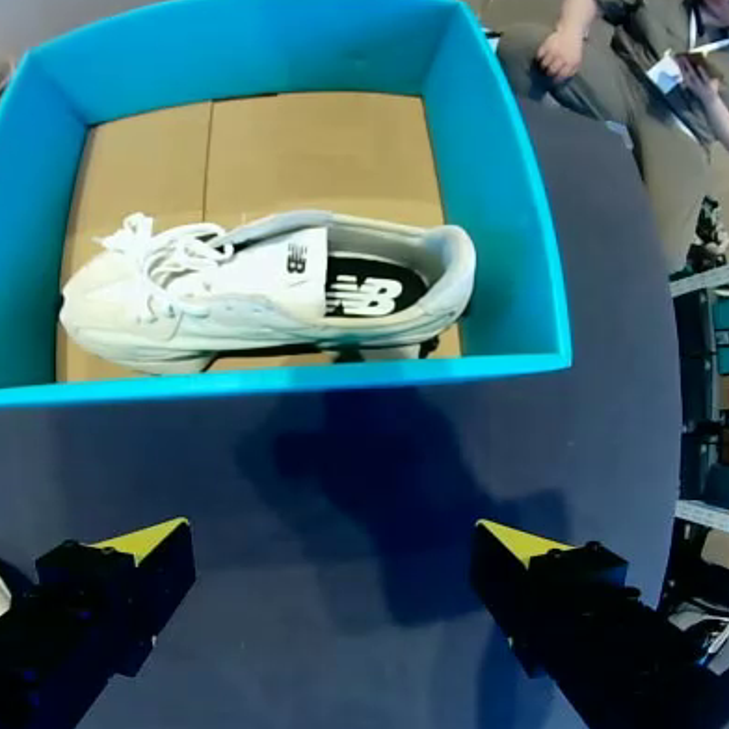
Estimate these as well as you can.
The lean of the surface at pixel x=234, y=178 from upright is 89°.
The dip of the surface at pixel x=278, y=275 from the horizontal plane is 17°.
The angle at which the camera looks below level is 80°.
